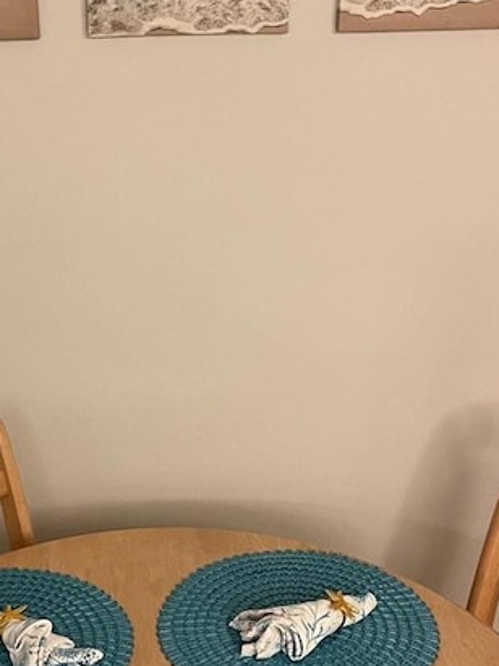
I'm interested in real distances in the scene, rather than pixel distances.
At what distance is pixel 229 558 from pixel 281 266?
55cm

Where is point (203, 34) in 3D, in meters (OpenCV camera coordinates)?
(-0.08, -0.50, 1.74)

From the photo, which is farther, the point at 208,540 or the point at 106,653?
the point at 208,540

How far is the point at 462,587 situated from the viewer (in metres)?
2.18

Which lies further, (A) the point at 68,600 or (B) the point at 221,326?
(B) the point at 221,326

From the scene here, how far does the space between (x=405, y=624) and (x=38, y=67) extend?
3.55ft

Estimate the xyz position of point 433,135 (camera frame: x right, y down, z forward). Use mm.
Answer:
(323, -349, 1851)

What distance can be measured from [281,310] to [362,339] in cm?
17

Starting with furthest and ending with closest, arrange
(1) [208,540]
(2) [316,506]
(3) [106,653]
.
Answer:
(2) [316,506], (1) [208,540], (3) [106,653]

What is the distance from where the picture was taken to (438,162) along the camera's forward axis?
6.13 feet

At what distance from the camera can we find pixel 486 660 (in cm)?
144

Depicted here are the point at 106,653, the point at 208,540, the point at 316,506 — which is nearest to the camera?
the point at 106,653

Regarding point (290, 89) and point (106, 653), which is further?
point (290, 89)

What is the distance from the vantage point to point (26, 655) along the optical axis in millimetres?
1334

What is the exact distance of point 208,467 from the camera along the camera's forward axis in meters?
1.99

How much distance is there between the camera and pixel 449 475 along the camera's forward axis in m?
2.08

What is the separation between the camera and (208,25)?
1728 mm

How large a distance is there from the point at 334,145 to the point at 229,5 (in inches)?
11.9

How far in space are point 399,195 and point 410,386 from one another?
379mm

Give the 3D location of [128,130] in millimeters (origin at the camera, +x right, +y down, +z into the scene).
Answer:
(-211, -352, 1772)

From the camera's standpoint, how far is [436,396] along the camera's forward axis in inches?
79.7

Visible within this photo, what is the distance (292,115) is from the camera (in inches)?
71.0

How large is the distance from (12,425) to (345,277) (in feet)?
2.27
